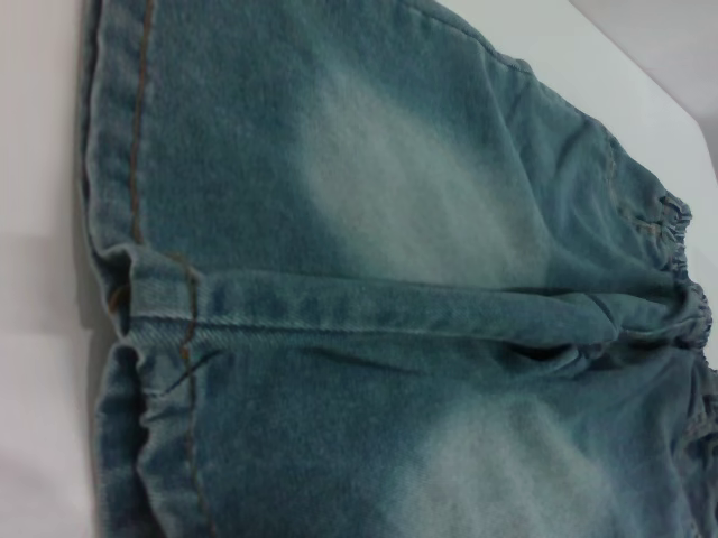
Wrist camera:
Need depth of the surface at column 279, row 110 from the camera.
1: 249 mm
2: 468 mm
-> 1: 249 mm
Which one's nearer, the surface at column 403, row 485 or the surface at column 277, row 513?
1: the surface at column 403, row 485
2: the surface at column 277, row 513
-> 2: the surface at column 277, row 513
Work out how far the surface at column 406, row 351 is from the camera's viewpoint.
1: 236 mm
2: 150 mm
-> 1: 236 mm
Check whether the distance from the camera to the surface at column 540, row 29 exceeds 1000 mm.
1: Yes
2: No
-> 2: No
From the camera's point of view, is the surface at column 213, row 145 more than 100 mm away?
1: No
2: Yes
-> 2: Yes
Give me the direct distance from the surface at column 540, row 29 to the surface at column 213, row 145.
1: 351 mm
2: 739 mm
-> 1: 351 mm
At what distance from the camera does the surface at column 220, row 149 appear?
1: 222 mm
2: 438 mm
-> 1: 222 mm
